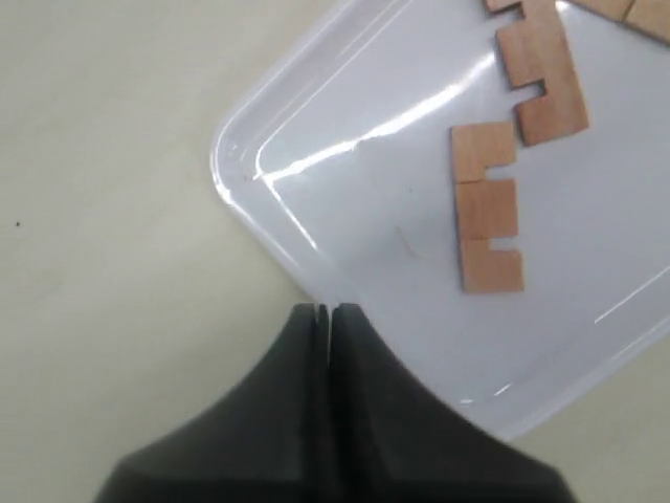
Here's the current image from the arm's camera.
What distance is the tray @ (x=356, y=231) from the camera at? About 233 millimeters.
How far into the scene is point (x=292, y=133), counting from the camera? About 230 millimeters.
What is the distance between the camera and point (x=137, y=118)? About 240 millimeters.
Range to point (x=431, y=281)? About 231 millimeters.
What's the depth to point (x=136, y=179)? About 244 millimeters.
How far does point (x=431, y=281) sit from the tray @ (x=356, y=231)? About 41 millimeters.
Point (x=371, y=80) is how far from the camera? About 222 millimeters.
Measure the straight-line distance from point (x=136, y=179) to point (x=15, y=166). About 62 millimeters.
